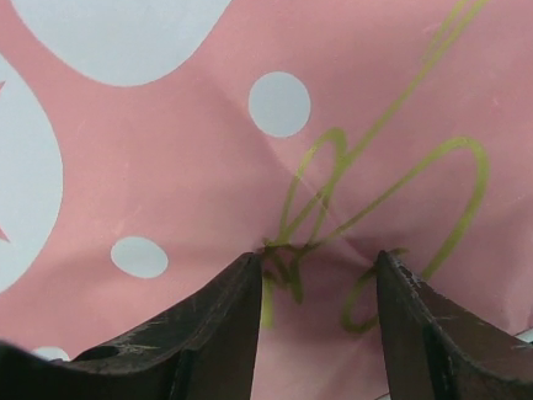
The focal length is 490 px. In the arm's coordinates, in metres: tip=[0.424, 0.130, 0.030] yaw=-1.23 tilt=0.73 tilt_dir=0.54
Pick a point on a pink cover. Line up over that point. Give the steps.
Pink cover: at (170, 88)
Going straight down, the gripper lands at: (319, 263)
Gap right in the image ≈ -0.043 m
Gap up in the image ≈ 0.053 m
Image right, in the arm's axes = (cos(yaw), sin(yaw)) = (cos(-1.23), sin(-1.23)) = (0.334, -0.942)
Image up, in the arm's axes = (-sin(yaw), cos(yaw)) = (0.942, 0.334)
Move = gap right × image right + gap up × image up = -0.043 × (0.334, -0.942) + 0.053 × (0.942, 0.334) = (0.036, 0.058) m
New position = tip + move = (0.424, 0.130) + (0.036, 0.058) = (0.460, 0.188) m
Distance to move = √(0.036² + 0.058²) = 0.068 m
Lined up before the move (within 0.02 m)? 0.068 ≥ 0.02, so no
